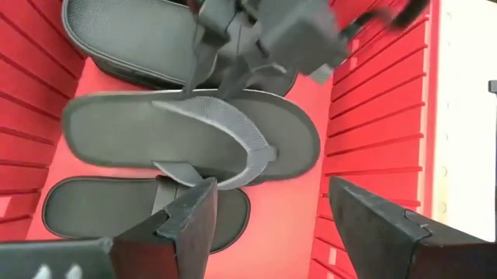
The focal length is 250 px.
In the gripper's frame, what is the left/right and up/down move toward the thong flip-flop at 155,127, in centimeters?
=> 11.6 left / 2.4 down
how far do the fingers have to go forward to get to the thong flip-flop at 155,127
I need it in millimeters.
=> 171
